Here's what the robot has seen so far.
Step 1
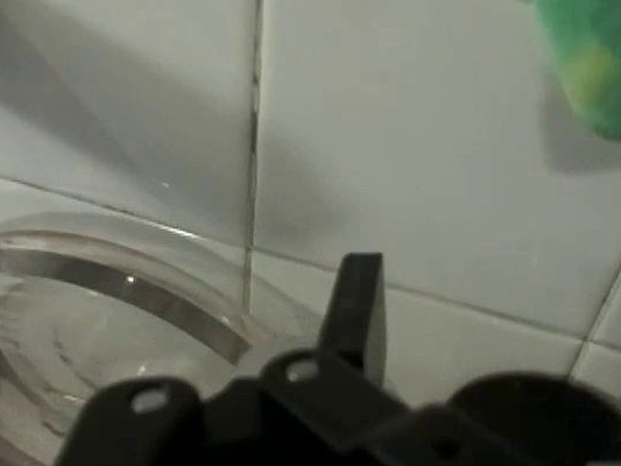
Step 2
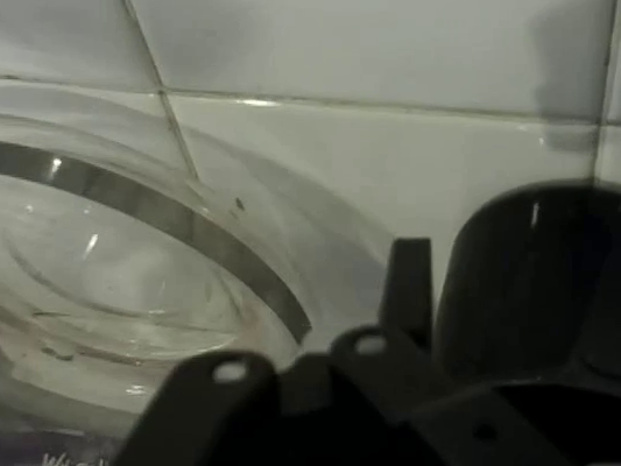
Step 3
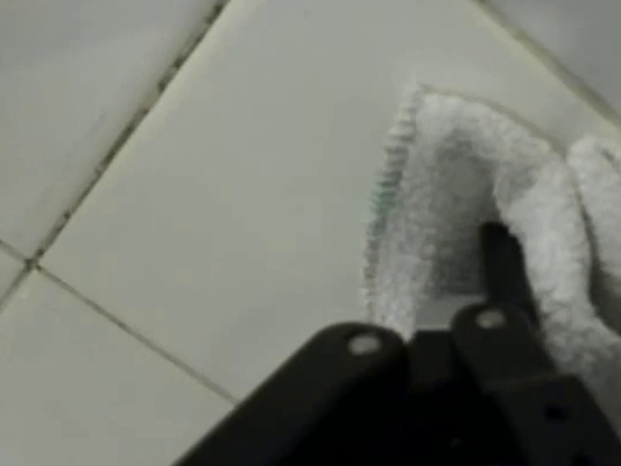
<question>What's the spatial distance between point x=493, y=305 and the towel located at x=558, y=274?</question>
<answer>Straight line: 2.2 cm.</answer>
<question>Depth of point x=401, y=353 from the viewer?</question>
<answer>12.2 cm, roughly.</answer>
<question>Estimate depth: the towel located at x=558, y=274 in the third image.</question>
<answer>I'd estimate 14.2 cm.</answer>
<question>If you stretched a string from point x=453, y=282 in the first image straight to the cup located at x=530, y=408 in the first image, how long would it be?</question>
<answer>Roughly 5.6 cm.</answer>
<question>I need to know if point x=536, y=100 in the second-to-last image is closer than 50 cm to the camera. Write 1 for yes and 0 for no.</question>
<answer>1</answer>
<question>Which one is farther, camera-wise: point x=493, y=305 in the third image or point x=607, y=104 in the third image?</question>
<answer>Point x=607, y=104 in the third image sits farther back.</answer>
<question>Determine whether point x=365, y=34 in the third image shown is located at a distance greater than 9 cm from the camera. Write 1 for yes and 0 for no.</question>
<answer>1</answer>
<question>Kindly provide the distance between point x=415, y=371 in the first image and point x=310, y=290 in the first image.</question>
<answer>Somewhere around 4.8 cm.</answer>
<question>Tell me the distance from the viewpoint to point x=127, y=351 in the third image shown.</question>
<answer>The depth is 21.2 cm.</answer>
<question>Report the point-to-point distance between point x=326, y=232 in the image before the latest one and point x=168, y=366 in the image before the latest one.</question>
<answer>It's about 9.6 cm.</answer>
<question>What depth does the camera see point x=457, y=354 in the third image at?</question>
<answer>Estimated at 11.8 cm.</answer>
